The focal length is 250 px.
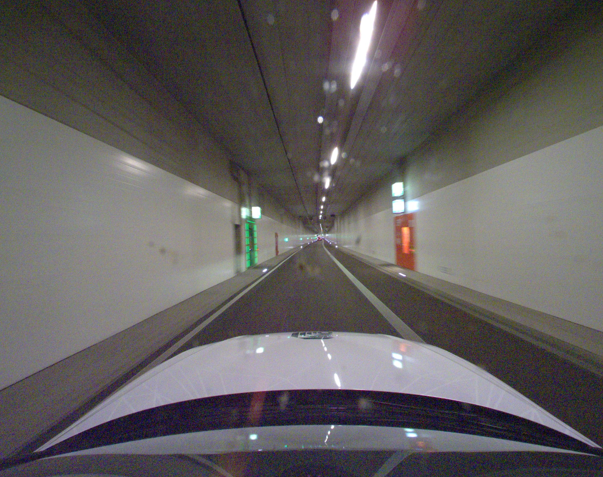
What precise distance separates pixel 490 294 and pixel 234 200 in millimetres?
9171

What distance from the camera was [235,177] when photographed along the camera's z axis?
35.5 feet

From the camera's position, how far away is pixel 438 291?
265 inches

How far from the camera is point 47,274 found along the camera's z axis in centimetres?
313

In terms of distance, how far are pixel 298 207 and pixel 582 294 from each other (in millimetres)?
25126

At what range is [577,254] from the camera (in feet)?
13.0

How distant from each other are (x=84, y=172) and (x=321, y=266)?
11.0 metres

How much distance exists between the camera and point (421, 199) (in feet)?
31.8

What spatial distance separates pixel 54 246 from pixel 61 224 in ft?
0.94

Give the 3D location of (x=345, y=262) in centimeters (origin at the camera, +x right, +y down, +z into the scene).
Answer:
(281, 147, 1580)

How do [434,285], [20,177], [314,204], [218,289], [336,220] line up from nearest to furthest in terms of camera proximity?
[20,177] < [434,285] < [218,289] < [314,204] < [336,220]

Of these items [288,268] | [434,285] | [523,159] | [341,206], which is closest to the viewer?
[523,159]

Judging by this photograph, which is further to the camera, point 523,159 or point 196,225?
point 196,225

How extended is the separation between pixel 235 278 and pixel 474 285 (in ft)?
25.7

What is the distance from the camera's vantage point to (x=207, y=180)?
798 cm

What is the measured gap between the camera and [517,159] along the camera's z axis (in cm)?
503

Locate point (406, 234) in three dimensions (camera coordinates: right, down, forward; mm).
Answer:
(4915, -160, 11559)

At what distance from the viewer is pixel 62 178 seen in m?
3.33

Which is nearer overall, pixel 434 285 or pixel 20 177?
pixel 20 177

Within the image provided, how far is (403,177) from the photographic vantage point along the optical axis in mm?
11536

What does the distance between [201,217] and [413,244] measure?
8.79 m

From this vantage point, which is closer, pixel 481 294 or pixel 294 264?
pixel 481 294

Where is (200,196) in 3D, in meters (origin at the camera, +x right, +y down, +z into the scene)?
(-2.94, -1.21, 7.41)
